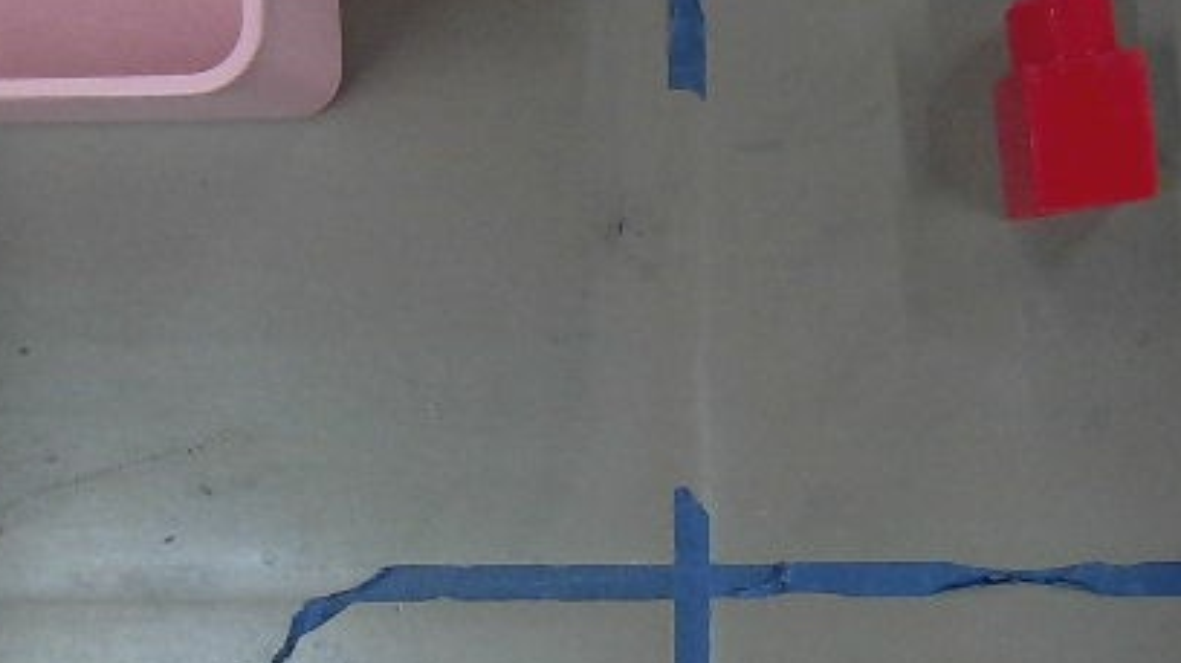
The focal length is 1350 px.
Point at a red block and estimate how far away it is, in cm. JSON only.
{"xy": [1075, 102], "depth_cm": 32.9}
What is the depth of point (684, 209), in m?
0.365
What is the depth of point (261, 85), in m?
0.288
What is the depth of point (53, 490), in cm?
37.7
